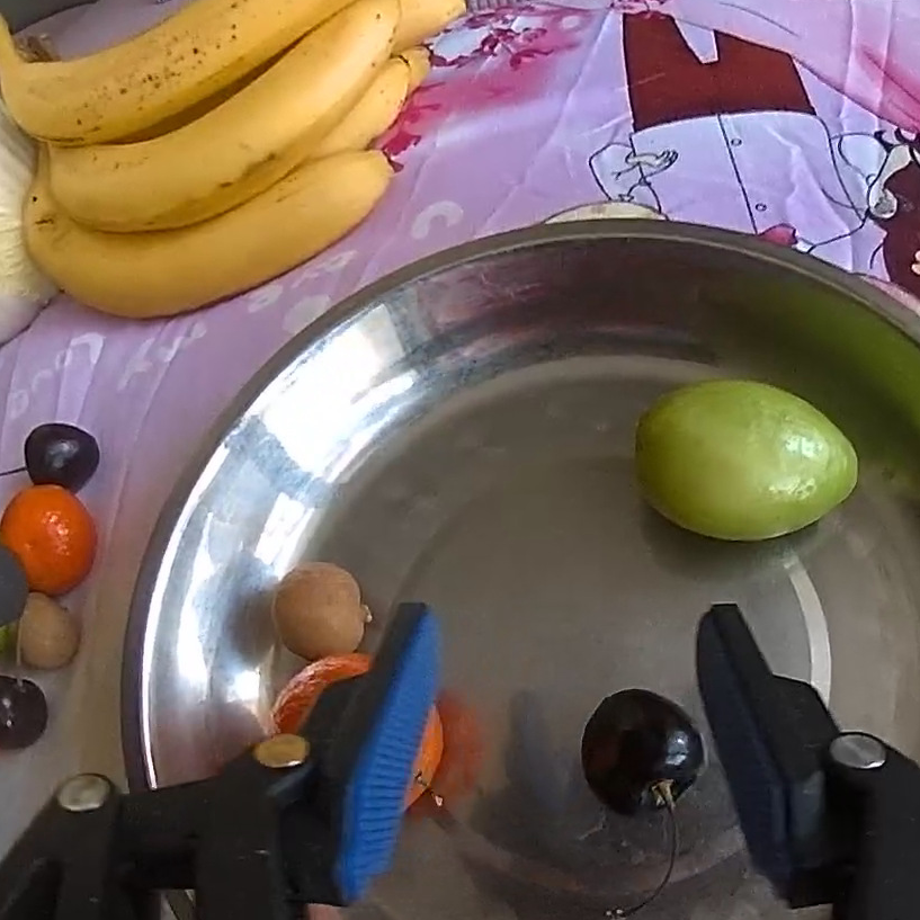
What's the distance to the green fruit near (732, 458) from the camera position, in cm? 15.3 centimetres
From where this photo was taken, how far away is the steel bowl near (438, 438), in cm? 20.3 centimetres
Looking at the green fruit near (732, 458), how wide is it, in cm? 3.7 centimetres
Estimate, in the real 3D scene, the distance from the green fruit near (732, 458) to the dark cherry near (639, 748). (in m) 0.067 metres
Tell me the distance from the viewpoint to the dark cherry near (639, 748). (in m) 0.135 metres
